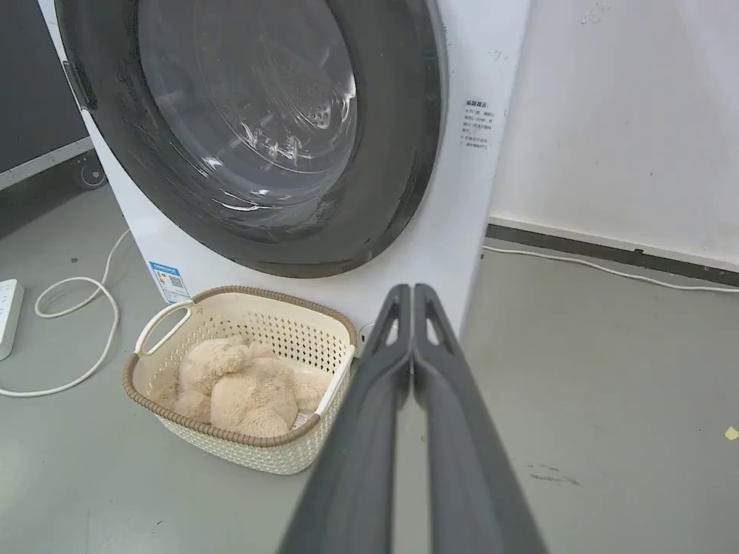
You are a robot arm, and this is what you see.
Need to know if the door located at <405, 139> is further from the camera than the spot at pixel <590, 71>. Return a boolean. false
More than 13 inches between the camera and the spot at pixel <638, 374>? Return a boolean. true
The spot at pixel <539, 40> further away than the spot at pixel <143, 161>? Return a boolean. true
